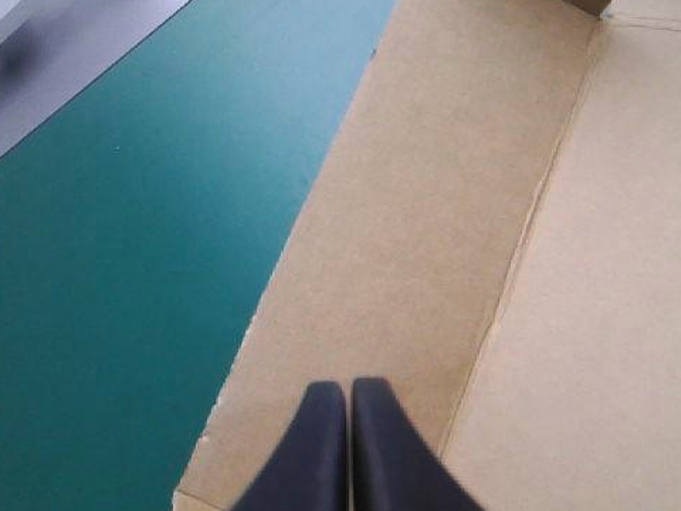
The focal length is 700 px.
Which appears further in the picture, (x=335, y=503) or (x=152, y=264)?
(x=152, y=264)

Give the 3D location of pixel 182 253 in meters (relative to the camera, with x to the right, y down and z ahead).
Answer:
(-0.091, -0.001, 0.403)

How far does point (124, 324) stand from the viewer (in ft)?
1.31

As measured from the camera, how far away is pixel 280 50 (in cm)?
43.6

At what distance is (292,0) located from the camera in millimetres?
448

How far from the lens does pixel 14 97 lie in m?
2.04

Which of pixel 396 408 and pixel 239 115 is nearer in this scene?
pixel 396 408

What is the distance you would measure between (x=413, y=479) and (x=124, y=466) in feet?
1.03

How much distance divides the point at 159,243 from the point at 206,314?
0.06 meters

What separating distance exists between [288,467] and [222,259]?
12.18 inches

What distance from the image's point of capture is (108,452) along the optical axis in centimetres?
37.1

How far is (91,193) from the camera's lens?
44.8 centimetres

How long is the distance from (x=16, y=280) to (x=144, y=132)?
0.400ft

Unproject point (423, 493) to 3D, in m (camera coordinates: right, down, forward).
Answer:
(0.010, 0.027, 0.081)

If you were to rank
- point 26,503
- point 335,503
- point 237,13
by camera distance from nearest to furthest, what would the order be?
1. point 335,503
2. point 26,503
3. point 237,13

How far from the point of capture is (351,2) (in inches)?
16.90

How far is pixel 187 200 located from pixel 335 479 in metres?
0.35

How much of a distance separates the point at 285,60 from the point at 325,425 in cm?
36.3

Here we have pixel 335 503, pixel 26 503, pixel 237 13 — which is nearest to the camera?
pixel 335 503

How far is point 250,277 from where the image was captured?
37.9 cm

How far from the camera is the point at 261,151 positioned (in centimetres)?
41.0

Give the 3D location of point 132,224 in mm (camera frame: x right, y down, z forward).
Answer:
(-125, -19, 424)

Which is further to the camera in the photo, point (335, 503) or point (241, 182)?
point (241, 182)
